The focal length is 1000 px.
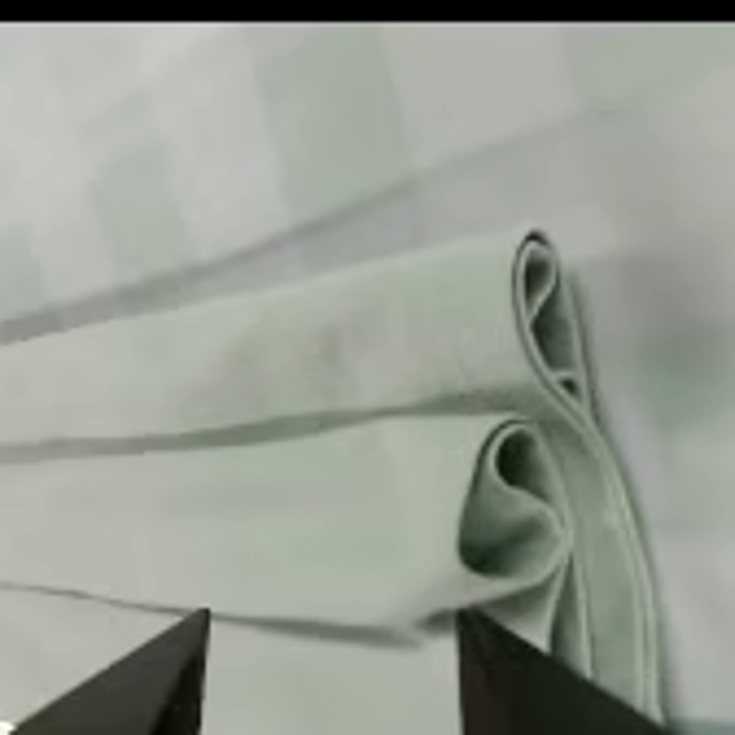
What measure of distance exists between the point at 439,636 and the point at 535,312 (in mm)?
94

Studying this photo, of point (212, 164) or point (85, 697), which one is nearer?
point (85, 697)

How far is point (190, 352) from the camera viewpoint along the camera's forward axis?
11.14 inches

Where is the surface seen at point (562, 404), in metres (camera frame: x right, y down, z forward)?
(0.040, 0.008, 0.210)

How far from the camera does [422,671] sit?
0.862ft

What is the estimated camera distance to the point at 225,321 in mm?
271

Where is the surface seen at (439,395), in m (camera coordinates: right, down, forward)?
(0.016, 0.007, 0.230)

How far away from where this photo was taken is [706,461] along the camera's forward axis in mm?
196

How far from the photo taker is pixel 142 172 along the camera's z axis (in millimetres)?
287

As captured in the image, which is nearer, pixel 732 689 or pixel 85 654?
pixel 732 689

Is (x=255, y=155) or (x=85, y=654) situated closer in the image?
(x=255, y=155)

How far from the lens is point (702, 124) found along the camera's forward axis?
0.182 metres

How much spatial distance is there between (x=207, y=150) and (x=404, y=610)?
0.130 metres

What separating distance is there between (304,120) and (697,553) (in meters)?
0.133

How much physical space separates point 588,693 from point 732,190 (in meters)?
0.089

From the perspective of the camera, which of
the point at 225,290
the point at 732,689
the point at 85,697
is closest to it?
the point at 85,697

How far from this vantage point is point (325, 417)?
0.260m

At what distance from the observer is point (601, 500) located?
0.702 feet

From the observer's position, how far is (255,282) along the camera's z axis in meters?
0.272

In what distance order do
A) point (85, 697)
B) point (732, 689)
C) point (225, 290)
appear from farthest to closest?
point (225, 290) → point (732, 689) → point (85, 697)

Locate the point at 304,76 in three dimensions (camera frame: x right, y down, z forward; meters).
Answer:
(-0.015, -0.068, 0.241)

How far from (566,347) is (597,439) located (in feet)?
0.066
